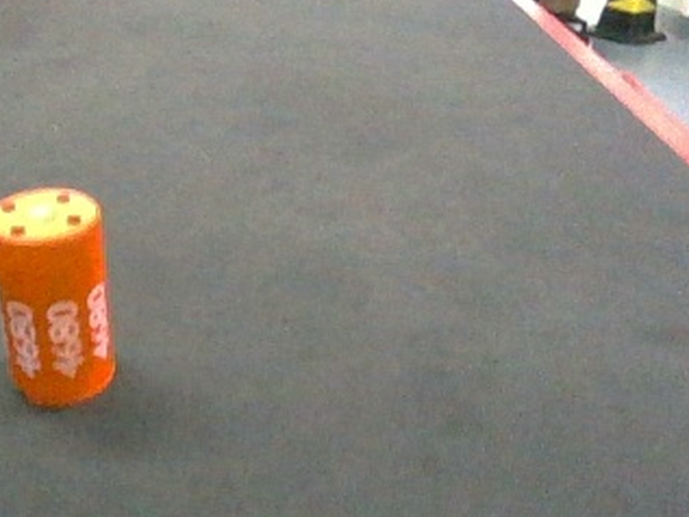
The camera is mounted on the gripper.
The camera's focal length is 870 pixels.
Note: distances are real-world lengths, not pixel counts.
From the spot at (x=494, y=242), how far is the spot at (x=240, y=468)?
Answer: 25.2 cm
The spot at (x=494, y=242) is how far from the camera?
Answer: 53.0 cm
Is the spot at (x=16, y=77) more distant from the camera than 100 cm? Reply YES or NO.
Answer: NO
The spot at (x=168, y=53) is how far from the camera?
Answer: 85.4 cm
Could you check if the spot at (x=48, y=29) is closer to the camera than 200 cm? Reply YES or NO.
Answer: YES
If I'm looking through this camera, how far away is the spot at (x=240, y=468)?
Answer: 33.3 cm
